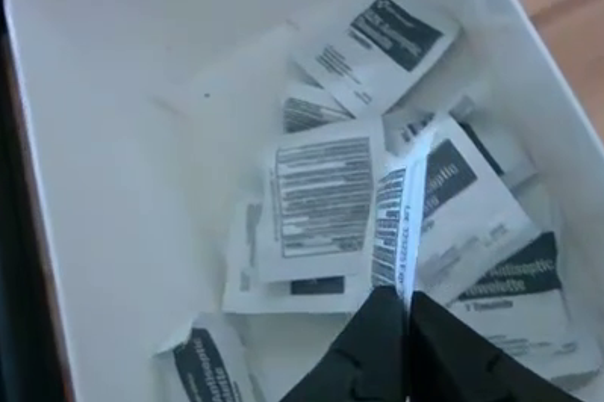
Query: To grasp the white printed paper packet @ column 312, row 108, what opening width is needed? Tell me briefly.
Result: Roughly 2.1 centimetres.
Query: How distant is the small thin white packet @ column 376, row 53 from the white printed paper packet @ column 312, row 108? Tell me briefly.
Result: About 3.3 centimetres.
